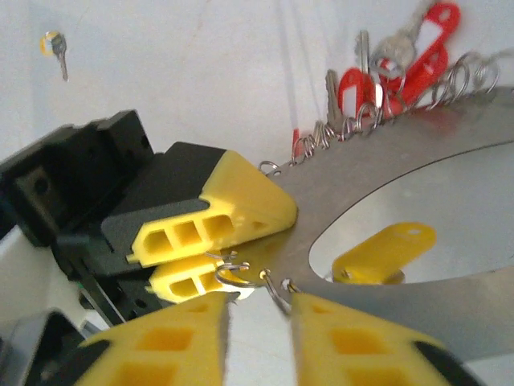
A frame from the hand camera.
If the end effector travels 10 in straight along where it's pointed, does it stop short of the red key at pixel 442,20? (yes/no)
no

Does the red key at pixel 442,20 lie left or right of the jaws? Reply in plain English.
The red key at pixel 442,20 is positioned to the gripper's right.

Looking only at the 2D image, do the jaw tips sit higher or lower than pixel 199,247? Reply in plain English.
The jaw tips are lower in the 2D image.

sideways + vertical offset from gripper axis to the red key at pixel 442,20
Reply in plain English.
The alignment correction needed for the red key at pixel 442,20 in the gripper frame is 3.8 in right and 3.1 in up.

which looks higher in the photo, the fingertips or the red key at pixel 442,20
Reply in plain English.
In the photo, the red key at pixel 442,20 appears higher than the fingertips.

